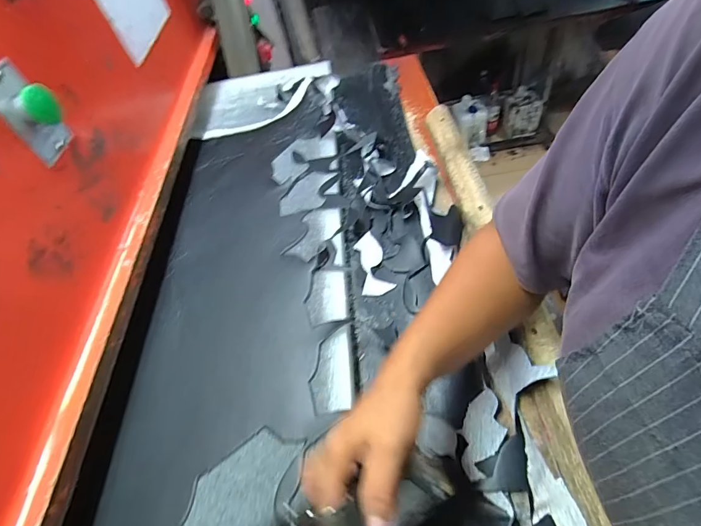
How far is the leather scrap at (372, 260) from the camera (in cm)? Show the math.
Endpoints: (361, 237), (384, 295)
Actual size ≈ 9.4 cm
Apparent size = √((384 - 361)² + (295 - 237)²) = 62 px
Focal length ≈ 380 px
Depth = focal length × actual size / apparent size = 380 × 9.4 / 62 = 57.6 cm
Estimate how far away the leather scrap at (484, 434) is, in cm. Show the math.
Endpoints: (496, 396), (469, 477)
Actual size ≈ 8.8 cm
Apparent size = √((496 - 469)² + (477 - 396)²) = 85 px
Depth = focal length × actual size / apparent size = 380 × 8.8 / 85 = 39.3 cm
